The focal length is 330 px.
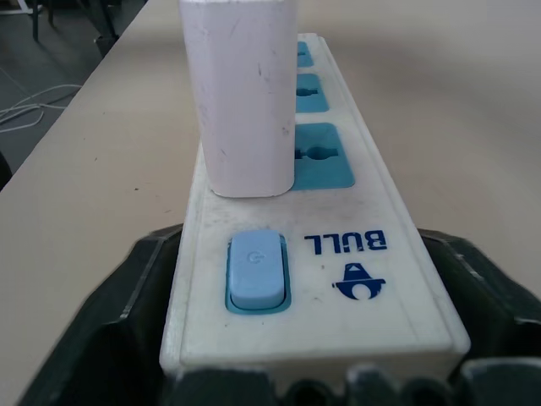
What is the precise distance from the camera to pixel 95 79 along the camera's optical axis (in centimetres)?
23.1

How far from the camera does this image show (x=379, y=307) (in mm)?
63

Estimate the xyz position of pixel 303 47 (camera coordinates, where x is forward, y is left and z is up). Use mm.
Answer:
(167, -19, 78)

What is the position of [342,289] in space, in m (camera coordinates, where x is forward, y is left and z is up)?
(0.066, -0.015, -0.017)

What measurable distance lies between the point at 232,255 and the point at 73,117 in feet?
0.58

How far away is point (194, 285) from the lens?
0.07 metres

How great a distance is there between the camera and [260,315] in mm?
63

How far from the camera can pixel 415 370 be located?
0.200ft

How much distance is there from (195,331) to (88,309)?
0.065 feet

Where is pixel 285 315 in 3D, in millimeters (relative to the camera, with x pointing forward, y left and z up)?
(63, -4, -21)

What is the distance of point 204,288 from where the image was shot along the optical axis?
2.65 inches

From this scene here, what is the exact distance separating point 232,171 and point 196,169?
20mm

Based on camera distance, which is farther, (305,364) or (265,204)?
(265,204)

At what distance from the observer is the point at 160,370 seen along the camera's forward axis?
0.213 ft

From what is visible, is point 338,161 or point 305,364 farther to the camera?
point 338,161

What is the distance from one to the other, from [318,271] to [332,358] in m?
0.02

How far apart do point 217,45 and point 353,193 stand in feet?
0.15

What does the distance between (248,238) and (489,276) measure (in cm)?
4.8

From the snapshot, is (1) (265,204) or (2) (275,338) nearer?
(2) (275,338)

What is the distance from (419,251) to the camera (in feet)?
0.23

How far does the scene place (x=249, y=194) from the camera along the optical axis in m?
0.08
